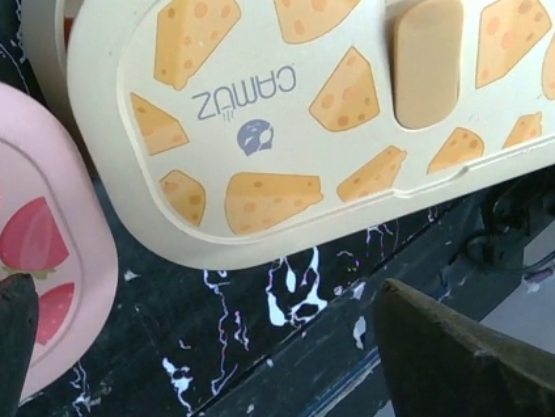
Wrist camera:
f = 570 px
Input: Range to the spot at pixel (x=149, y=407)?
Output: 27.1 centimeters
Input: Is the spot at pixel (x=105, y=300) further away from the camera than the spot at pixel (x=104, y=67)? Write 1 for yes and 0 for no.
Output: 1
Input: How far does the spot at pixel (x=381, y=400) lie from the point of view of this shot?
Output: 41.7 centimeters
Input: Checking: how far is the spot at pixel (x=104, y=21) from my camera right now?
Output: 13.1 centimeters
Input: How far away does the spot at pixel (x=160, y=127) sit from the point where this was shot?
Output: 14.8 centimeters
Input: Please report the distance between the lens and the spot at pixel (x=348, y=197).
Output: 18.0 centimeters
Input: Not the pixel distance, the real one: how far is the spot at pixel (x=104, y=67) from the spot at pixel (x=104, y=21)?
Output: 1.1 centimeters
